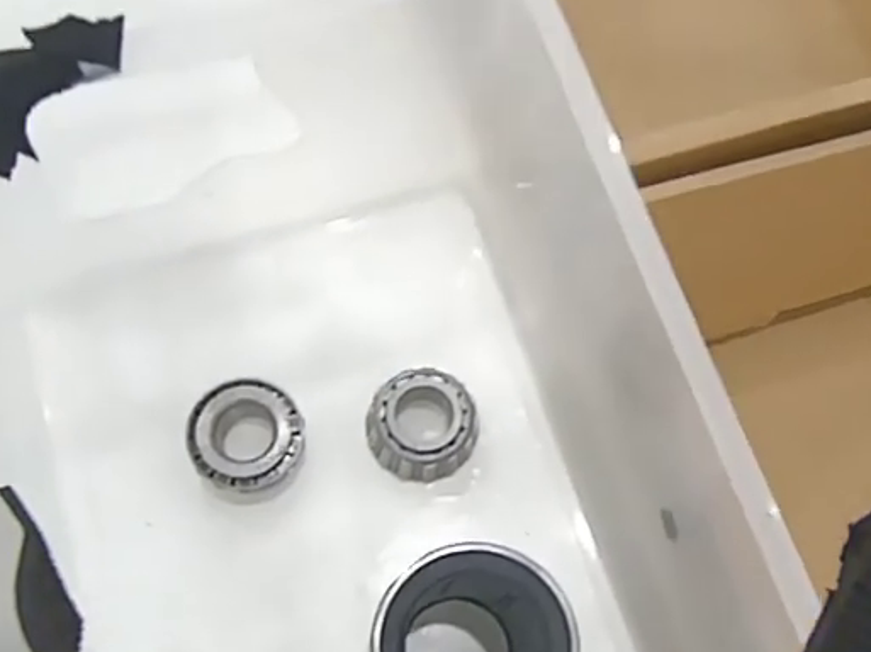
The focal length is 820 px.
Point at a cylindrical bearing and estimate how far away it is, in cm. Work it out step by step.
Position in the image: (245, 430)
Endpoints: (185, 437), (304, 437)
Apparent span = 304 − 185 = 119 px
Real span ≈ 3.8 cm
Distance = focal length × real span ÷ apparent span = 820 × 3.8 ÷ 119 = 26.2 cm
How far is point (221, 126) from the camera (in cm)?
24.1
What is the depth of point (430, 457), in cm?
26.6
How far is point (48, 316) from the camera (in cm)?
28.8
